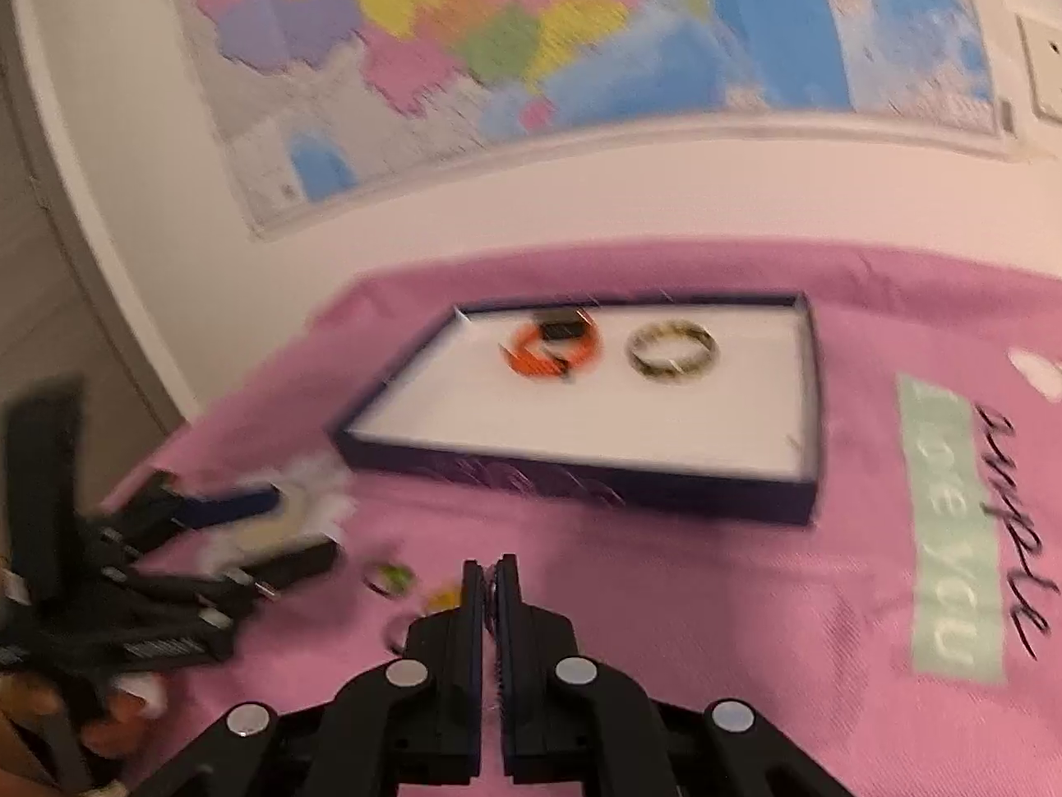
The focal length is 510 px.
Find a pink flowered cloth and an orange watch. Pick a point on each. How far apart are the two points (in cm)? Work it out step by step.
Pink flowered cloth: at (789, 618), depth: about 16.7 cm
Orange watch: at (528, 354), depth: about 36.1 cm
Gap in the image plane: about 16.4 cm
Depth gap = 36.1 - 16.7 = 19.4 cm
Total distance = sqrt(gap in the image plane^2 + depth gap^2) = sqrt(16.4^2 + 19.4^2) = 25.4 cm
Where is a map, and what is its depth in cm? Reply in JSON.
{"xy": [378, 31], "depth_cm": 38.2}
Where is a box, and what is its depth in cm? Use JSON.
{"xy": [729, 440], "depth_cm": 25.5}
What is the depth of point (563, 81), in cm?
35.2
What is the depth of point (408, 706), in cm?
7.1
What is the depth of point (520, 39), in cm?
33.7
